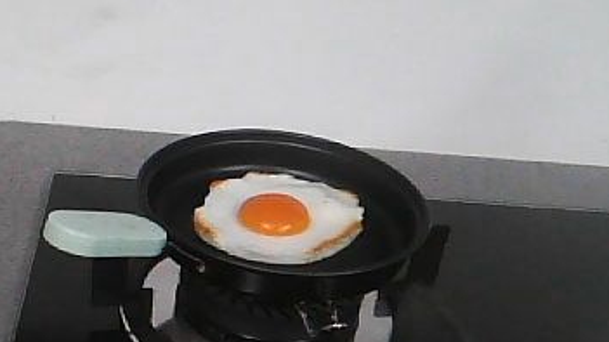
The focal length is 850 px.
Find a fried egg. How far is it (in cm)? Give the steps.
Position in the image: (273, 219)
Edge pixels: (195, 213), (361, 224)
Size in pixels = sqrt((361 - 195)**2 + (224 - 213)**2) = 166 px
True size ~ 9.6 cm
Distance = focal length * true size / size in pixels = 850 * 9.6 / 166 = 49.2 cm
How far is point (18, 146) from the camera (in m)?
0.71
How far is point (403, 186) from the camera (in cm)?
50.3
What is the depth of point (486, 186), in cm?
72.7
